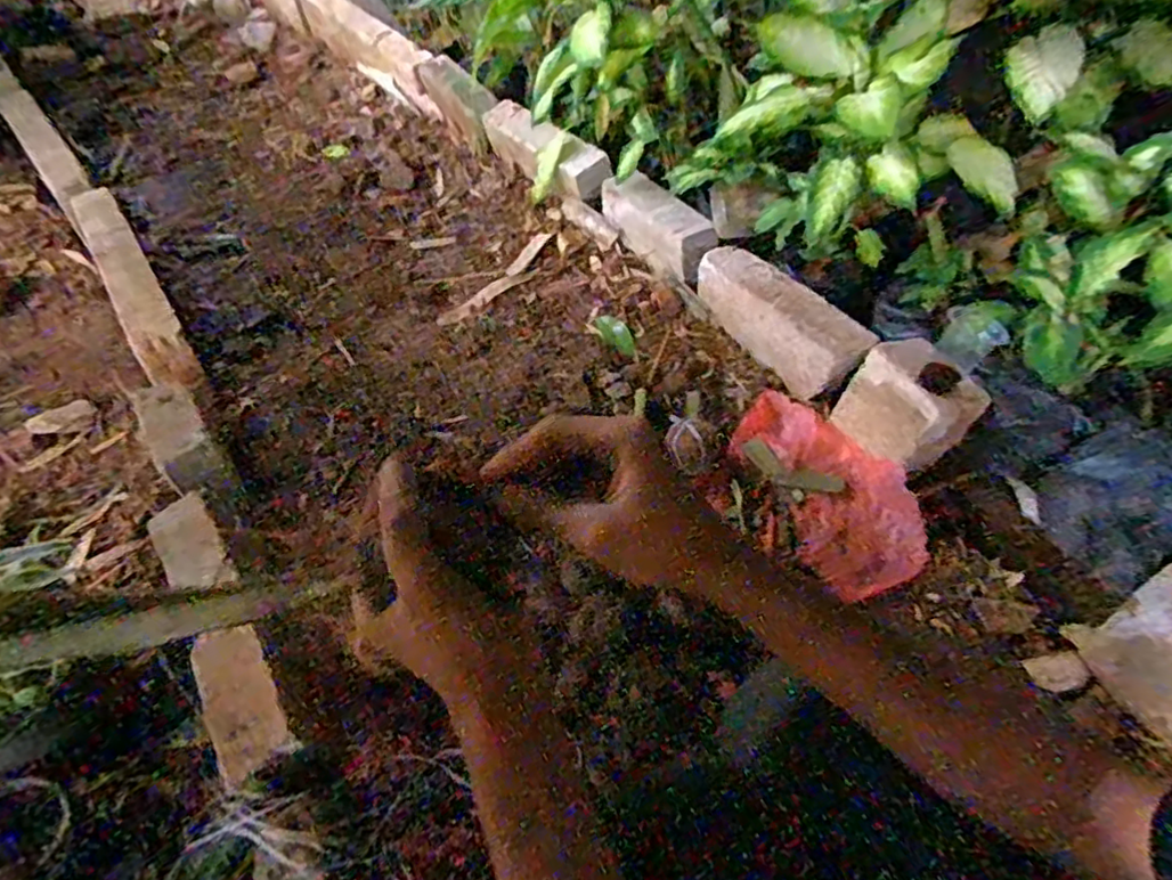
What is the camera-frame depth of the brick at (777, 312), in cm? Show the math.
Edges: (699, 261), (853, 369)
Actual span across the line of sight ≈ 29.5 cm
Span in the image = √((853 - 699)² + (369 - 261)²) = 188 px
Focal length ≈ 700 px
Distance from the camera = focal length × actual span / span in the image = 700 × 29.5 / 188 = 109.8 cm
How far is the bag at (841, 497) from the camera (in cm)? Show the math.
Edges: (766, 389), (896, 585)
Actual span across the line of sight ≈ 32.8 cm
Span in the image = √((896 - 766)² + (585 - 389)²) = 235 px
Distance from the camera = focal length × actual span / span in the image = 700 × 32.8 / 235 = 97.7 cm
